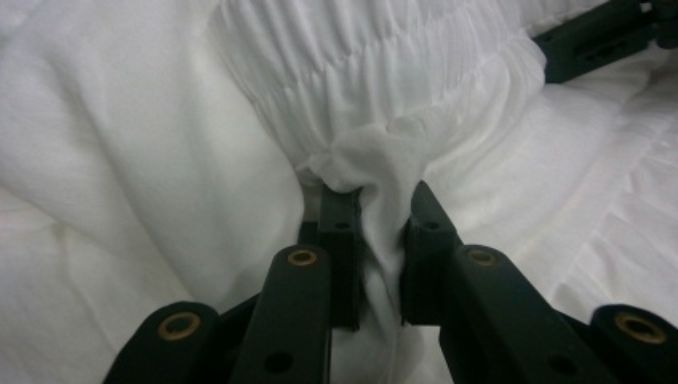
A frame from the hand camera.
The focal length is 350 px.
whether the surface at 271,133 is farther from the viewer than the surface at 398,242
yes
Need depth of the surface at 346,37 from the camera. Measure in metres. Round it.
0.09 metres
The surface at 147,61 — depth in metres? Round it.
0.10 metres
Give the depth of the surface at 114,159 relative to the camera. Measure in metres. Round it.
0.10 metres
